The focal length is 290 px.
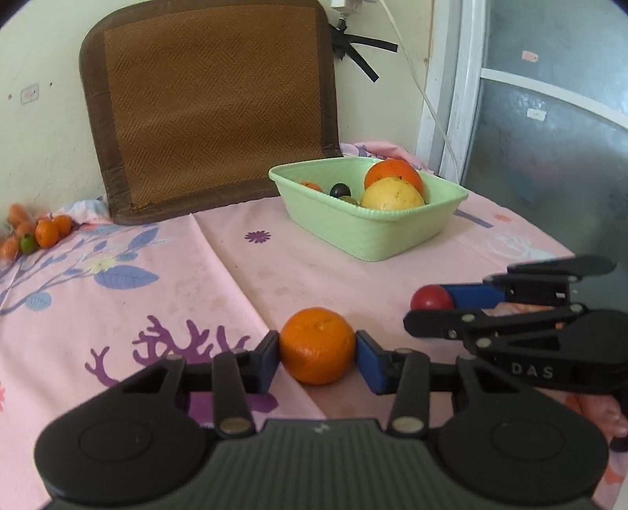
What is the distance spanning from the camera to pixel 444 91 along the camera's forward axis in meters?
0.512

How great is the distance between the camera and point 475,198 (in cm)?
43.6

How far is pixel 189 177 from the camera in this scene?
0.383 m

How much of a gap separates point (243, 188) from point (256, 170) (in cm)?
6.0

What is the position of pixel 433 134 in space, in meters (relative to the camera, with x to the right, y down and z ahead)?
(0.253, -0.306, 0.575)

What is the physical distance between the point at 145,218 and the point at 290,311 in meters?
0.247

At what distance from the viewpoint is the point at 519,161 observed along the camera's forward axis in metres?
0.436

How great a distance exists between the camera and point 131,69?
258 mm

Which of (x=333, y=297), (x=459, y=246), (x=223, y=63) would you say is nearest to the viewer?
(x=333, y=297)

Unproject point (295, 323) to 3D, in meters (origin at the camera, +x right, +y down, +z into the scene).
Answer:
(-0.013, 0.027, 0.143)

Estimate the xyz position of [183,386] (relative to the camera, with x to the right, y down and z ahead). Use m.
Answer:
(-0.044, 0.037, 0.081)

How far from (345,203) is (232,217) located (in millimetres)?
154

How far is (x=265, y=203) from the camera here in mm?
351

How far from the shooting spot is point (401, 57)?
471 mm

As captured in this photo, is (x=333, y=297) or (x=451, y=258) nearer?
(x=333, y=297)

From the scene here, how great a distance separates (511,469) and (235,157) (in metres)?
0.461

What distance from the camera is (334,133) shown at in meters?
0.473

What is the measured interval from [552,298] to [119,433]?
0.717 feet

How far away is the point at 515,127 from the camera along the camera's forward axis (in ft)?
1.366

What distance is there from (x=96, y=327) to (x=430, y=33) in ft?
2.492

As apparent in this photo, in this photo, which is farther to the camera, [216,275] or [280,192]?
[280,192]

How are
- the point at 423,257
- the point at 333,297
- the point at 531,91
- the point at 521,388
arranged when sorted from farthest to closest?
the point at 531,91
the point at 423,257
the point at 333,297
the point at 521,388

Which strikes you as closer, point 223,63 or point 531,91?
point 223,63
